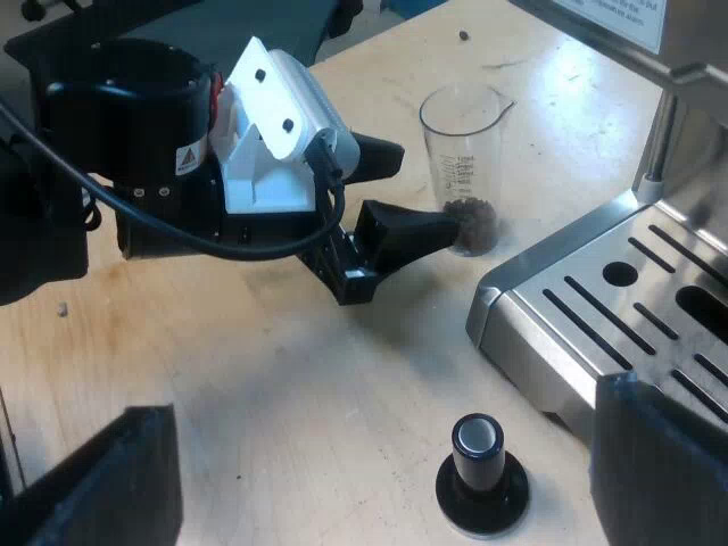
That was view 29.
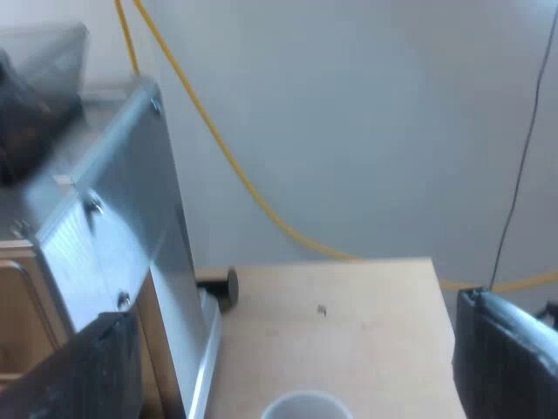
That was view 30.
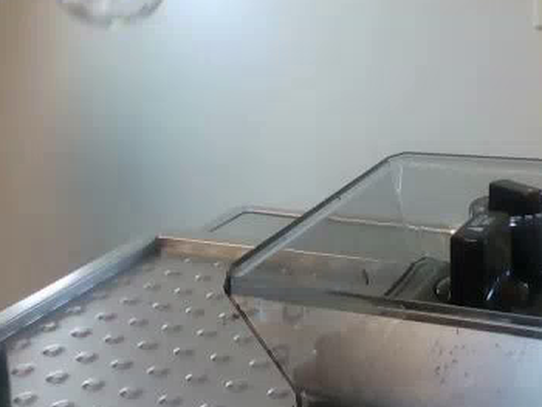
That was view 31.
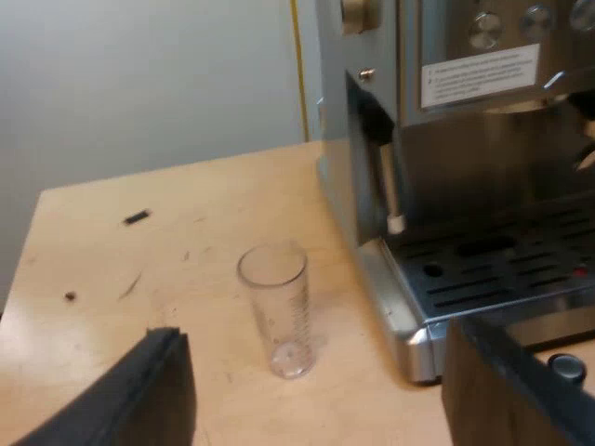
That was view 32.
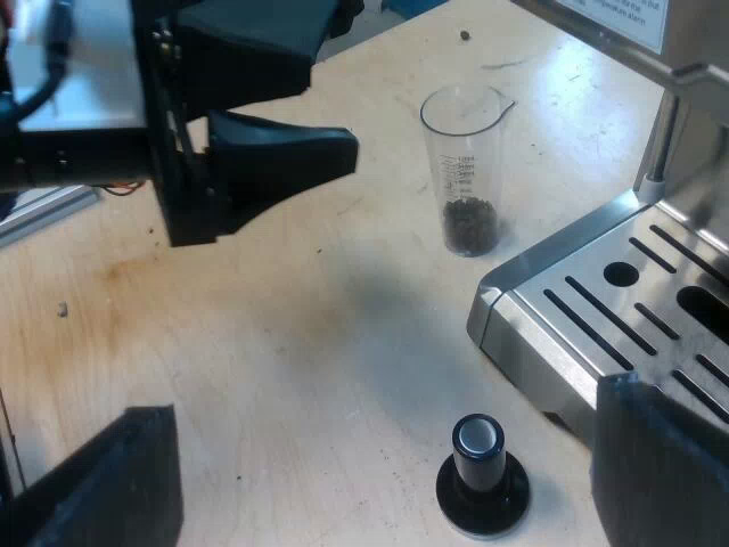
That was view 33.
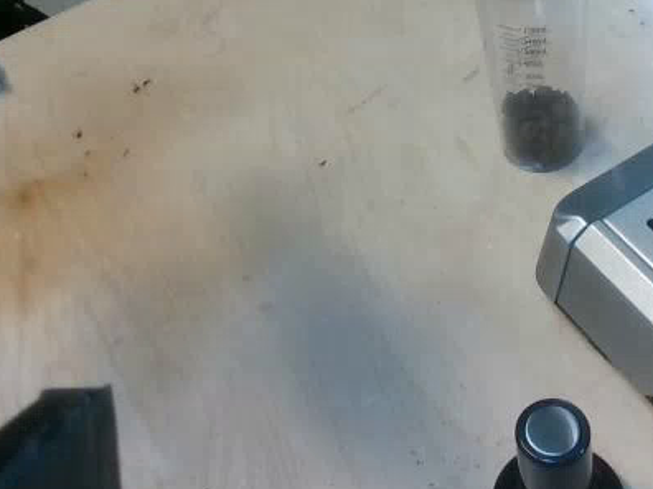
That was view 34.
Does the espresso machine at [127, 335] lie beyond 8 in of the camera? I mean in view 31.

Yes.

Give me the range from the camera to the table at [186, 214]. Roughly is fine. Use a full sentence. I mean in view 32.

From the lens, the table at [186, 214] is about 27 in away.

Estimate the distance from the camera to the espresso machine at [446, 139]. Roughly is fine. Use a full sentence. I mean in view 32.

The distance between the lens and the espresso machine at [446, 139] is 19 in.

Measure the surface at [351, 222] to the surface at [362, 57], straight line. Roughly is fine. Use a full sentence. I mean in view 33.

From the surface at [351, 222] to the surface at [362, 57] it is 9 in.

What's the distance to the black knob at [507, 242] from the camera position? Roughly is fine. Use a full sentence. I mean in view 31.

Relative to the camera, the black knob at [507, 242] sits at a depth of 14 in.

